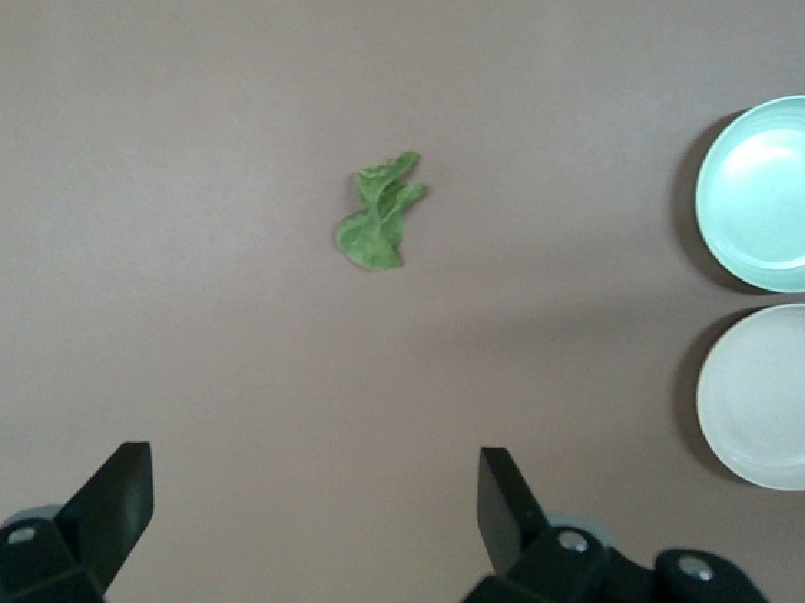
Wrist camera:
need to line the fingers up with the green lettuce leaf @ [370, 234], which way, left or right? right
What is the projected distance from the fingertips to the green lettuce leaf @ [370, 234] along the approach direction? 42.8 centimetres forward.
